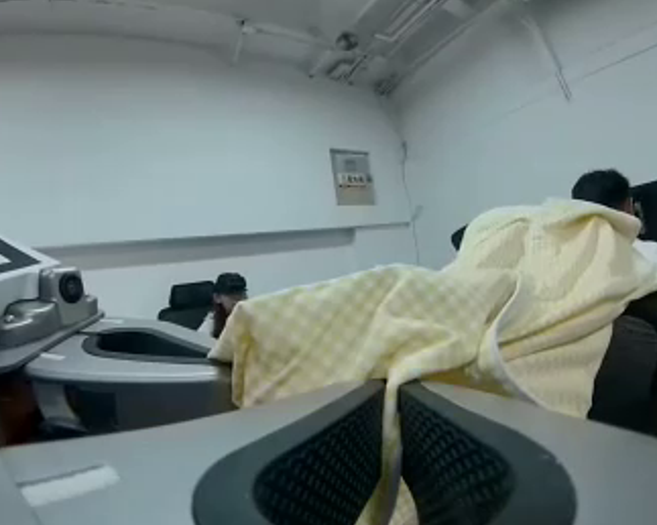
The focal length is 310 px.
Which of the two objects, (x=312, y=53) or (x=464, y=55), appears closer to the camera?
(x=464, y=55)

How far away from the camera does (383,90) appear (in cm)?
309.9

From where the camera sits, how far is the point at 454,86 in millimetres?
2435

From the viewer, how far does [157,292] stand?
6.982ft

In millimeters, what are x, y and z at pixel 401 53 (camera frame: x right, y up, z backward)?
(686, 2153, -2703)

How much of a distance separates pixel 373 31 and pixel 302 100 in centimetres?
95.4

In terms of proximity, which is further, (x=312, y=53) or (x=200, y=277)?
(x=312, y=53)

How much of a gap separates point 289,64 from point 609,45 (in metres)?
2.723

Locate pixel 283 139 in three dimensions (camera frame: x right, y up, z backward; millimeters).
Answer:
(-413, 1054, -2580)

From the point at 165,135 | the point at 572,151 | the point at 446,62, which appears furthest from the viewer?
the point at 446,62

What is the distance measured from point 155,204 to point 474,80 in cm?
277.5

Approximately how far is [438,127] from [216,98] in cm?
203.2

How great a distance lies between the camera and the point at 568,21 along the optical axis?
1.424 m

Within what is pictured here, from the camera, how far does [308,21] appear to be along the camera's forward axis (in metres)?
2.324

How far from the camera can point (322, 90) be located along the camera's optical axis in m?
2.809

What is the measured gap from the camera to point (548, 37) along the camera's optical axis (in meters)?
1.595

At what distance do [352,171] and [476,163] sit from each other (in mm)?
1169

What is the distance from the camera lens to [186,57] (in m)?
2.215

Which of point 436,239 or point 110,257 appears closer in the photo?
point 110,257

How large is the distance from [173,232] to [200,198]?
31.5 centimetres

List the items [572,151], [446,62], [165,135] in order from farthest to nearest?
[446,62], [165,135], [572,151]

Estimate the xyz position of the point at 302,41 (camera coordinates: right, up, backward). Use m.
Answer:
(-0.289, 1.821, -2.237)

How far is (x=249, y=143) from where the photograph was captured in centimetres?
243.5
